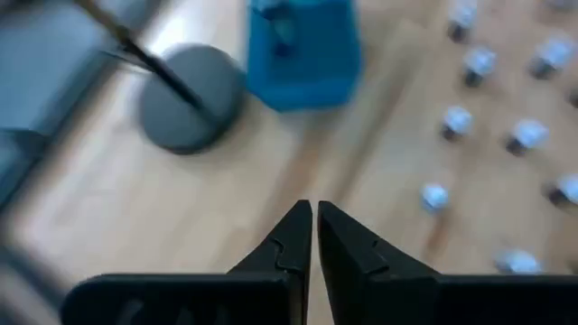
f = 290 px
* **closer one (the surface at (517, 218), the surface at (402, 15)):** The surface at (517, 218)
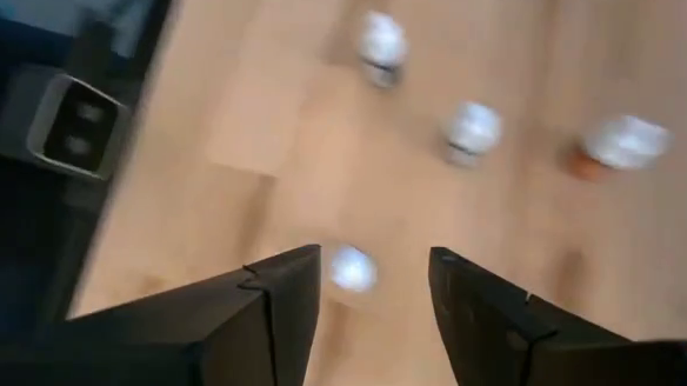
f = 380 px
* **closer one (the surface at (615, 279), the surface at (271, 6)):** The surface at (615, 279)
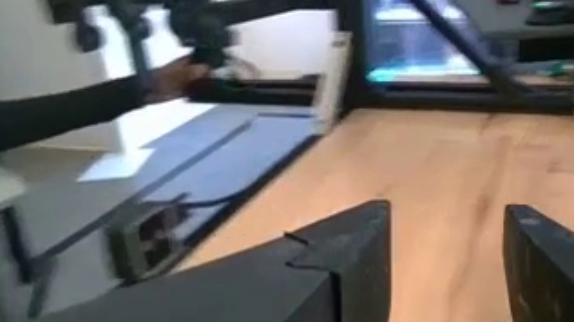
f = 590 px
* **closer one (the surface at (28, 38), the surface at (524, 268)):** The surface at (524, 268)
